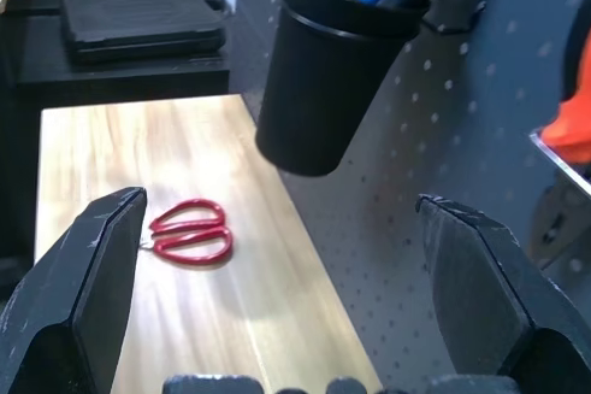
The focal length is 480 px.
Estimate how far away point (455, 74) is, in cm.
28.8
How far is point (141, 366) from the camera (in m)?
0.414
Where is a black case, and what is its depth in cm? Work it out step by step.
Position in the image: (169, 24)
Endpoints: (62, 31), (220, 17)
Size in the image = sqrt((220 - 62)**2 + (31 - 17)**2) = 159 px
Physical size ~ 34.2 cm
Distance = focal length * physical size / size in the image = 480 * 34.2 / 159 = 103.2 cm
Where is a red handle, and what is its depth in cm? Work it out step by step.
Position in the image: (163, 245)
Endpoints: (162, 256), (232, 241)
Size in the image = sqrt((232 - 162)**2 + (256 - 241)**2) = 72 px
Physical size ~ 7.7 cm
Distance = focal length * physical size / size in the image = 480 * 7.7 / 72 = 51.3 cm
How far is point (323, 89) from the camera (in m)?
0.267
